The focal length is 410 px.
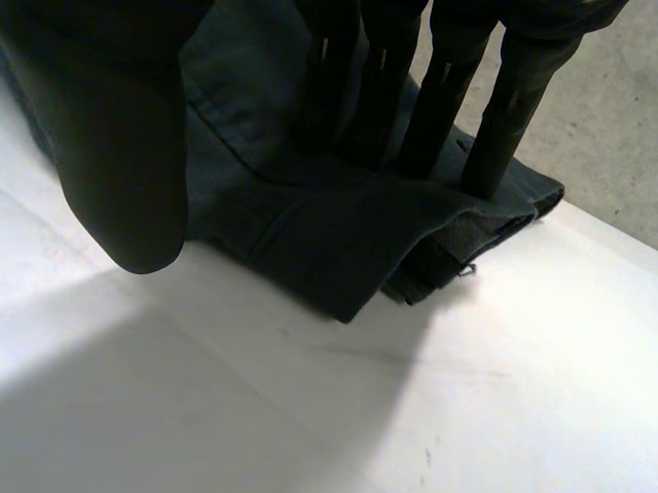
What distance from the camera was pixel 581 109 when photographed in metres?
0.48

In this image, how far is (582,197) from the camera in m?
0.51

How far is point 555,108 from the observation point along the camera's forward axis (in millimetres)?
492

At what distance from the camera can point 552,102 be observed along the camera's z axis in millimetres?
491

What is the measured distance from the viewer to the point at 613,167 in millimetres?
489

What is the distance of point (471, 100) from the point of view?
526mm

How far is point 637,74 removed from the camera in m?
0.45

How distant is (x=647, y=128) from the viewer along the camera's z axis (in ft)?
1.51

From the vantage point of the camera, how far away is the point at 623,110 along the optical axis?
1.520 feet
